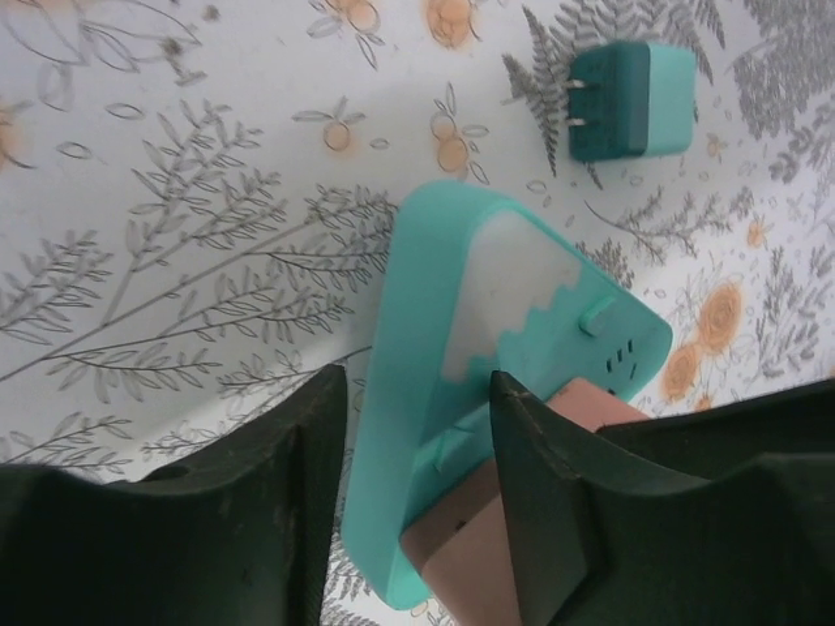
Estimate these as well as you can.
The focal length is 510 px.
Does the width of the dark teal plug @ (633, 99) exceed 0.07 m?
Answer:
nope
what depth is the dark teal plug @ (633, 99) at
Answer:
around 0.181 m
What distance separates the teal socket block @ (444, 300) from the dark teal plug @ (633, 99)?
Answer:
around 0.112 m
